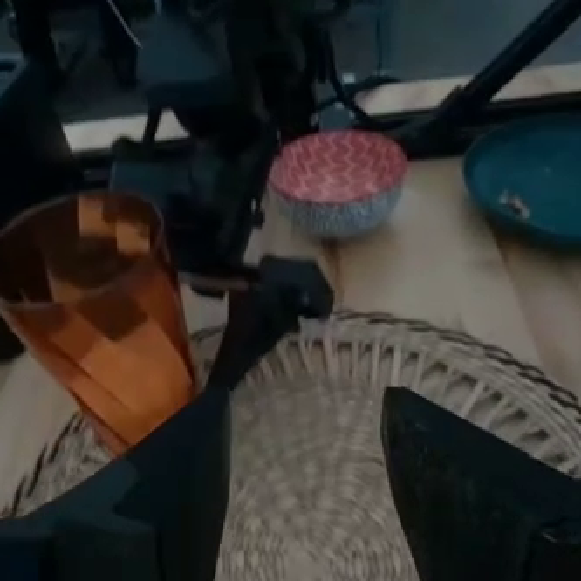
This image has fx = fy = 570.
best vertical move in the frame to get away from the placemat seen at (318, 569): up
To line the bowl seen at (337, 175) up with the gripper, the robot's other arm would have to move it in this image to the left.
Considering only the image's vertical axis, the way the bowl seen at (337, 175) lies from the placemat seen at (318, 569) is up.
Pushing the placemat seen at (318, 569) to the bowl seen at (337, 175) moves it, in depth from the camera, farther
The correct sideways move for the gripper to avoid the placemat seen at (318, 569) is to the left.
